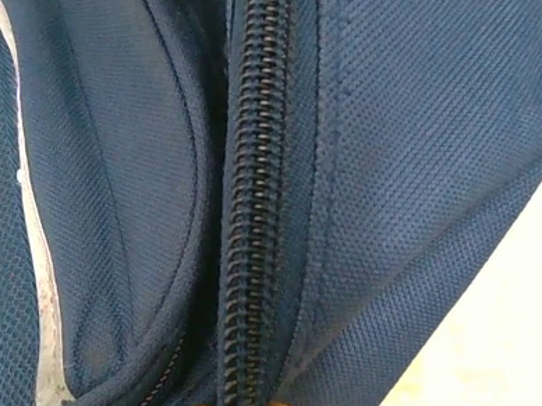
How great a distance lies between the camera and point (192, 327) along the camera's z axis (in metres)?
0.10

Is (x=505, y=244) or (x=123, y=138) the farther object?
(x=505, y=244)

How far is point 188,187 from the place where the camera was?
94 mm

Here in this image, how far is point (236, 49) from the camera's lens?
0.07 meters

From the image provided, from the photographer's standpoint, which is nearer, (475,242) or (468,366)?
(475,242)

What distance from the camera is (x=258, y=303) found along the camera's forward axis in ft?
0.23

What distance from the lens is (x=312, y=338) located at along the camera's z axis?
86mm

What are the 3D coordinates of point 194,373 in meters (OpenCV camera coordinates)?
(-0.014, 0.031, 0.097)

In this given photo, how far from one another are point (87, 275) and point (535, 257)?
14.9 cm

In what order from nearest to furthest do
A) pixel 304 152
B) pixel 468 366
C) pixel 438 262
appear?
1. pixel 304 152
2. pixel 438 262
3. pixel 468 366

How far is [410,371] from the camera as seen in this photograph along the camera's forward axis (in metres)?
0.18

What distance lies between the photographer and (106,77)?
0.353ft

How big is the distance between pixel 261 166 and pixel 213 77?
0.115ft

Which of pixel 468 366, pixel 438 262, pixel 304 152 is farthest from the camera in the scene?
pixel 468 366

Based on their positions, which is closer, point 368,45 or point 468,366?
point 368,45

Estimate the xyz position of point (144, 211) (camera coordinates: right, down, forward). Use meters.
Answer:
(-0.023, 0.002, 0.098)

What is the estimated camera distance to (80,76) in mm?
112

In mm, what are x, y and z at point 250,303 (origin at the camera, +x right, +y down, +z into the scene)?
(-3, 13, 70)

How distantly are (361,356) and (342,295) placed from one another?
0.02 metres

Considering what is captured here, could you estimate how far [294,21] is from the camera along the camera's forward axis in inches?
3.11

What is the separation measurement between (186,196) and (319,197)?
2.5 centimetres

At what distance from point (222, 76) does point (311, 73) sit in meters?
0.03
